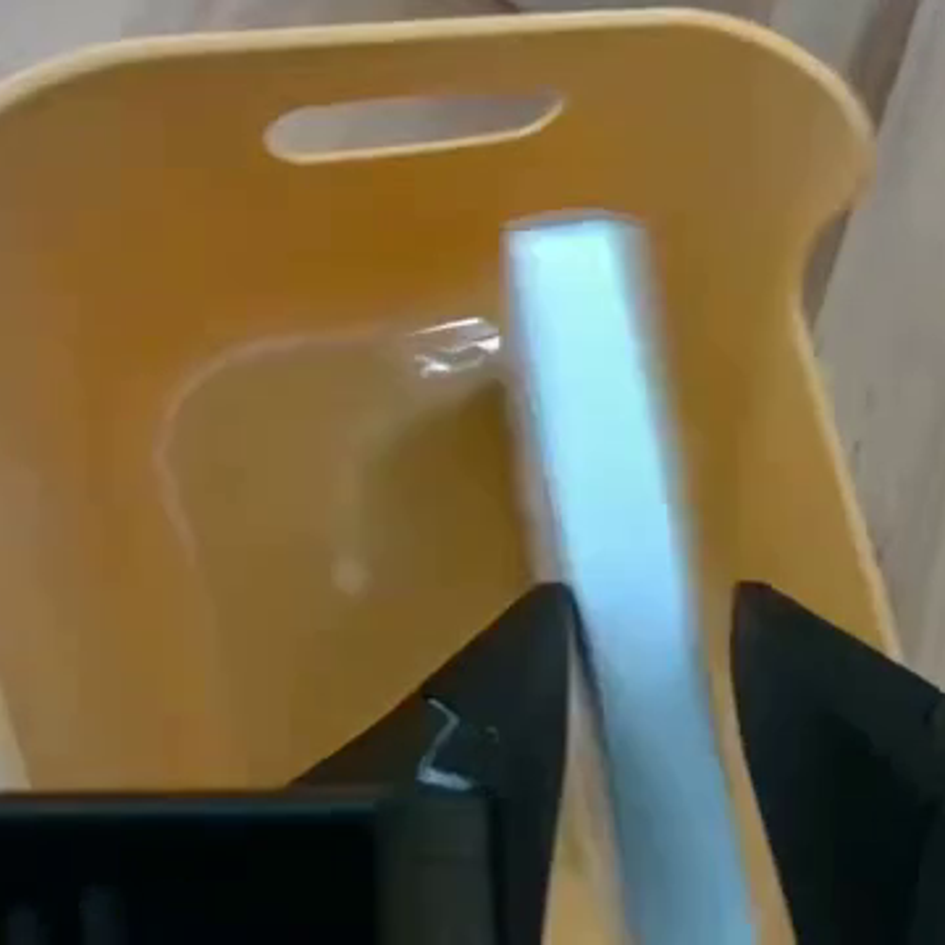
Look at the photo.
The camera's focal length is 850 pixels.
Prompt: The gripper must shift which way to line up with the yellow bin at column 61, row 395, left or right?
Response: Left

Prompt: Distance the end effector must still advance to draw level with the yellow bin at column 61, row 395? No need to be exact. Spell it out.
Response: Thirty-five millimetres

